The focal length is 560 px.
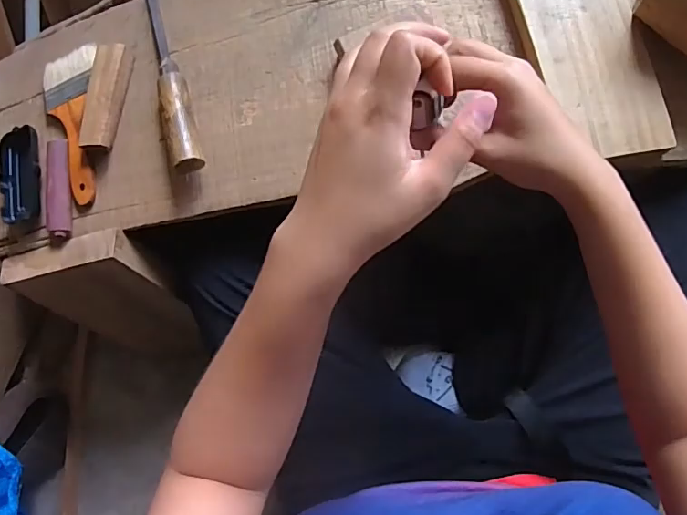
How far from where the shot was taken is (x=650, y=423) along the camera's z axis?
13.60 inches

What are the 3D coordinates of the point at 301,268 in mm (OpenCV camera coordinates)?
(-23, 6, 311)

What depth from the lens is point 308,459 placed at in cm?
52.1

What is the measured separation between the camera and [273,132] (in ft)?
1.775

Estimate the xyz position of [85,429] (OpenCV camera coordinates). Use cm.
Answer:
(-44.1, 29.2, 85.6)

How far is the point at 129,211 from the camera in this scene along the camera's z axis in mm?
549

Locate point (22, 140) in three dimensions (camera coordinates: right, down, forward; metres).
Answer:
(-0.366, -0.138, 0.558)

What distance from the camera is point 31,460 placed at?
2.681 feet

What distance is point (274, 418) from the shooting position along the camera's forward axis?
361 millimetres

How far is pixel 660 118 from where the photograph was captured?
445mm

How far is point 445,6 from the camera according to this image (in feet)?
1.702

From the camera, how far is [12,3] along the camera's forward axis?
697 millimetres
